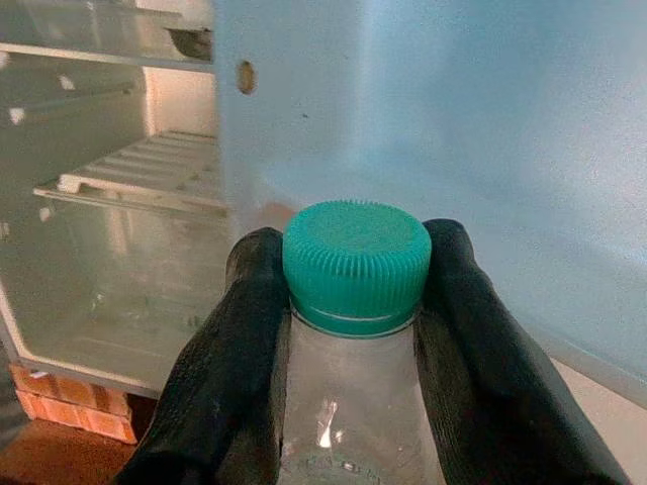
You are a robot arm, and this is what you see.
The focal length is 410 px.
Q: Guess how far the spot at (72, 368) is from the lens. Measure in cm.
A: I'd estimate 55 centimetres.
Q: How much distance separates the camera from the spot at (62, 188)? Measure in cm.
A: Looks like 51 centimetres.
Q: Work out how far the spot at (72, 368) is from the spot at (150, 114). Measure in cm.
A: About 42 centimetres, straight-line.
